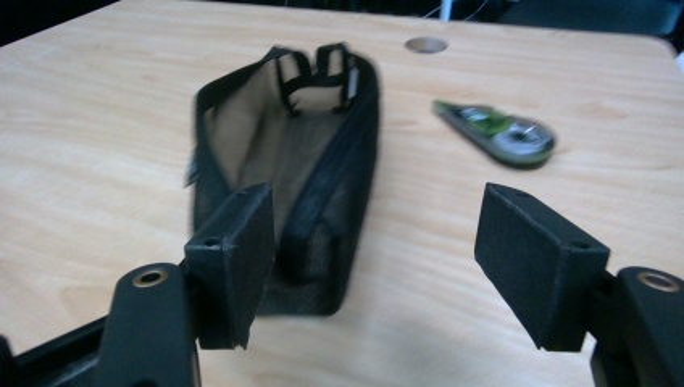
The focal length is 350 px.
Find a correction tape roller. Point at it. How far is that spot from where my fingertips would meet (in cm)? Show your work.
Where the fingertips would meet: at (369, 213), depth ~ 11.2 cm
Correction tape roller: at (494, 133), depth ~ 26.1 cm
Forward = object depth - fingertip depth = 26.1 - 11.2 = 14.9 cm
Right of the fingertips ~ 10.5 cm
Down from the fingertips ~ -5.1 cm
Straight-line distance = sqrt(forward**2 + right**2 + down**2) = sqrt(14.9**2 + 10.5**2 + (-5.1)**2) = 18.9 cm
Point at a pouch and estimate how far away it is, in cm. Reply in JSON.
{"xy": [283, 162], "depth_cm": 27.2}
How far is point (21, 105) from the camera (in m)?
0.360
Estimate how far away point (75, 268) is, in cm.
20.9
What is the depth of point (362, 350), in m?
0.168
